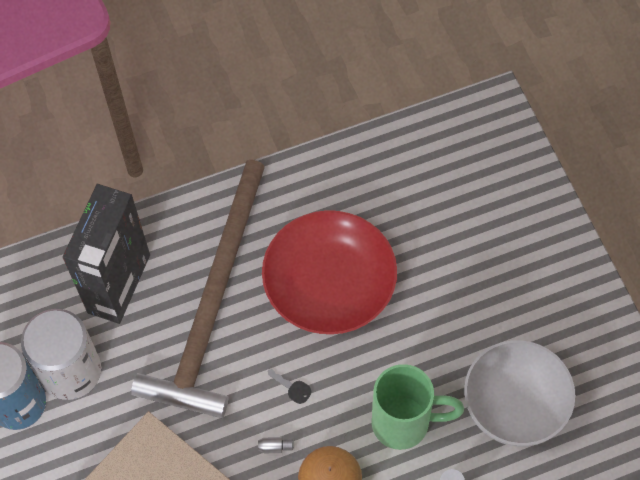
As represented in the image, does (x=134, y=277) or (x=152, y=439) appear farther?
(x=134, y=277)

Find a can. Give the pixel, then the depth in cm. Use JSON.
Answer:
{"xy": [61, 354], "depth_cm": 153.4}

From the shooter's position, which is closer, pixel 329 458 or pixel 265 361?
pixel 329 458

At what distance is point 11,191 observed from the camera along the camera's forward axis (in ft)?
8.018

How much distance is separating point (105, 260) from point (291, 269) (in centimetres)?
25.6

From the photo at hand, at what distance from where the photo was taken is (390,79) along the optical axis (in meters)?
2.530

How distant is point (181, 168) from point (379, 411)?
104.7 centimetres

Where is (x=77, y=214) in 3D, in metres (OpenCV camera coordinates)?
(-0.425, -0.045, 2.423)

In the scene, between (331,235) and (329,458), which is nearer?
(329,458)

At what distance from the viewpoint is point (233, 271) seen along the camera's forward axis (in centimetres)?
169.4

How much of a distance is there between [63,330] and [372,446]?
0.377m

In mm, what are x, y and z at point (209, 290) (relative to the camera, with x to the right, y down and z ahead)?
(-132, 60, 1656)

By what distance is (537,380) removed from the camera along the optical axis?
1.621 meters

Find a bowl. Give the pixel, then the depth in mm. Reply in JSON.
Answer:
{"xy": [329, 272], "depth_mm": 1687}

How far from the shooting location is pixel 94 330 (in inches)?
65.50

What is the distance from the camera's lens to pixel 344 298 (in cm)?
167.2

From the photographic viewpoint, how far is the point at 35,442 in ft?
5.268

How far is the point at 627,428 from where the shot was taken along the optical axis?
5.258 feet

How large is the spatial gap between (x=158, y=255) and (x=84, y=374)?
0.196 meters
